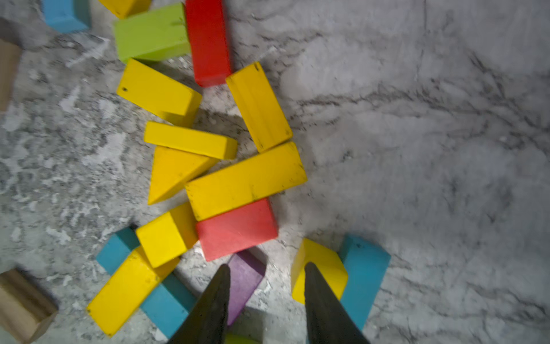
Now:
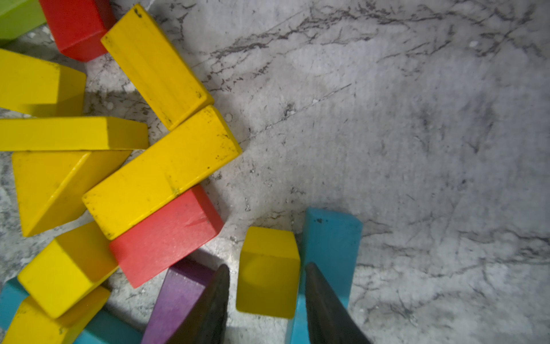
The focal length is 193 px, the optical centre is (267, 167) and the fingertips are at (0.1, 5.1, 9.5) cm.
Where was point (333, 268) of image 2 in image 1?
[360, 286]
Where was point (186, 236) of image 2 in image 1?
[253, 232]
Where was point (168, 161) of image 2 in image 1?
[253, 174]
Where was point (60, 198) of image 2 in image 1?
[178, 183]
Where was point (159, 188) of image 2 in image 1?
[242, 192]
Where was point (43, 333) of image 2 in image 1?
[143, 277]
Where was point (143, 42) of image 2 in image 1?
[255, 88]
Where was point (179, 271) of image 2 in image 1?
[242, 257]
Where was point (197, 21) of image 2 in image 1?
[291, 76]
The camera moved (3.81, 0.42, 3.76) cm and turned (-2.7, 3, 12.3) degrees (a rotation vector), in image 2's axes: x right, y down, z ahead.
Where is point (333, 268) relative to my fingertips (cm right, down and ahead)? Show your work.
In image 1: (360, 286)
Lens distortion: small
Without the rotation = (360, 286) rotated by (2.7, -3, -12.3) degrees = (367, 251)
Parallax in x = 367 − 333 = 34 px
Pixels from centre = 367 − 267 = 100 px
Depth = (focal length × move right − pixels from centre × move ahead) ÷ parallax = (193 × 3.81 − 100 × 3.76) ÷ 34 = (735.33 − 376) ÷ 34 = 359.33 ÷ 34 = 10.6 cm
Right of the camera ≈ 3.6 cm
Down from the camera ≈ 5.2 cm
Offset = (right, down, depth) − fingertips = (3.6, 5.2, 10.6) − (0.1, 5.1, 9.5) = (3.5, 0.1, 1.1) cm
Between the fingers? maybe
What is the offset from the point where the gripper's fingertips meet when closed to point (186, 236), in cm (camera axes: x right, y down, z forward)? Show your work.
In image 1: (253, 232)
Lens distortion: small
Without the rotation = (253, 232) rotated by (2.7, -3, -12.3) degrees = (256, 225)
Parallax in x = 256 − 186 = 70 px
Pixels from centre = 256 − 267 = -11 px
Depth = (focal length × move right − pixels from centre × move ahead) ÷ parallax = (193 × 3.81 − (-11) × 3.76) ÷ 70 = (735.33 − (-41.36)) ÷ 70 = 776.69 ÷ 70 = 11.1 cm
Right of the camera ≈ -4.7 cm
Down from the camera ≈ 3.7 cm
Offset = (right, down, depth) − fingertips = (-4.7, 3.7, 11.1) − (0.1, 5.1, 9.5) = (-4.8, -1.4, 1.6) cm
Between the fingers? no
